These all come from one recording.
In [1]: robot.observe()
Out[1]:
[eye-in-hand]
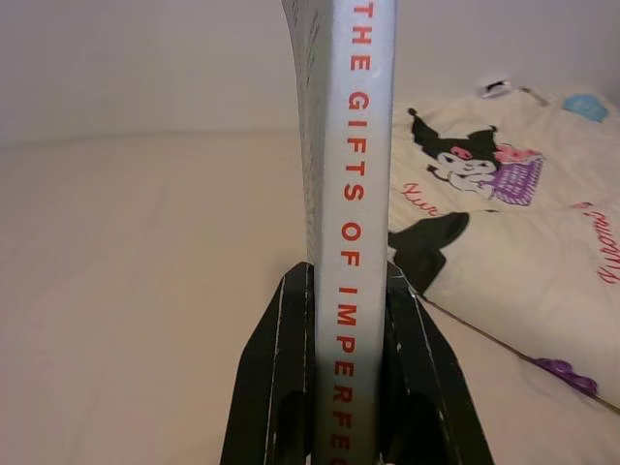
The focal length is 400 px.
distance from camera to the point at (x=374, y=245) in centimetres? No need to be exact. 7
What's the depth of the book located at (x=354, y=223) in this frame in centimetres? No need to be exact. 7
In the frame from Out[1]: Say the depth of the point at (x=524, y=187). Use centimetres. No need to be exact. 67
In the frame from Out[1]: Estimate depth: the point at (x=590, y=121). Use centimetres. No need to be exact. 79
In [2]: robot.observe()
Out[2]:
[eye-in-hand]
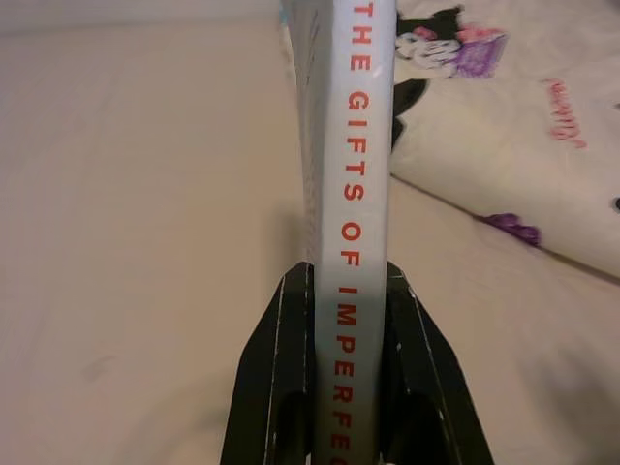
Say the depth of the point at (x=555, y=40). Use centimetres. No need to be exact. 69
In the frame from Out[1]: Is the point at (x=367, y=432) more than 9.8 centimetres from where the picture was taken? No.
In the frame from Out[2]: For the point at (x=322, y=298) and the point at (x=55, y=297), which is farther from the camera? point at (x=55, y=297)
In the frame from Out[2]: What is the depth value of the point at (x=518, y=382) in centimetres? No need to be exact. 41
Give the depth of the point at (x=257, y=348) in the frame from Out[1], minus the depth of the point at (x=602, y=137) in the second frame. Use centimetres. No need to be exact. -43
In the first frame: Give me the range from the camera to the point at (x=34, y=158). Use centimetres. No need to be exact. 78
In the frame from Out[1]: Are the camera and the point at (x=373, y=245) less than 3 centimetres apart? No.
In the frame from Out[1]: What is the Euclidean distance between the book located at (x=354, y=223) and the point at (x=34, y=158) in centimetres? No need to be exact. 92
